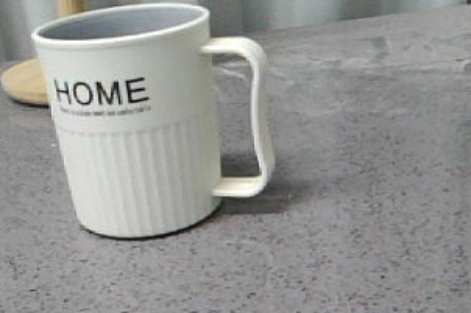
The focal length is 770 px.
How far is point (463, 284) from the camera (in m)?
0.302
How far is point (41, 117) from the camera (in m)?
0.570
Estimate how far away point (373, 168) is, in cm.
41.7
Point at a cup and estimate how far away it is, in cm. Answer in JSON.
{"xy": [136, 120], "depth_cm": 33.9}
